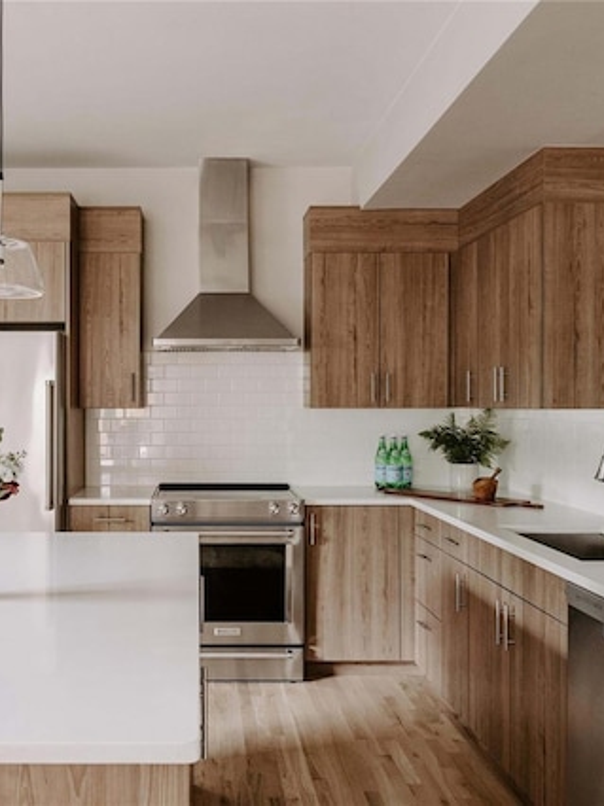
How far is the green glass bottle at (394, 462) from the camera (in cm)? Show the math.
Edge pixels: (394, 436), (392, 488)
Actual span ≈ 30.8 cm
Apparent span = √((394 − 392)² + (488 − 436)²) = 52 px
Focal length ≈ 790 px
Distance from the camera = focal length × actual span ÷ apparent span = 790 × 30.8 ÷ 52 = 467.9 cm
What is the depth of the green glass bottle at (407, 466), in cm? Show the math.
Edge pixels: (406, 435), (407, 489)
Actual span ≈ 31.6 cm
Apparent span = √((407 − 406)² + (489 − 435)²) = 54 px
Distance from the camera = focal length × actual span ÷ apparent span = 790 × 31.6 ÷ 54 = 462.3 cm
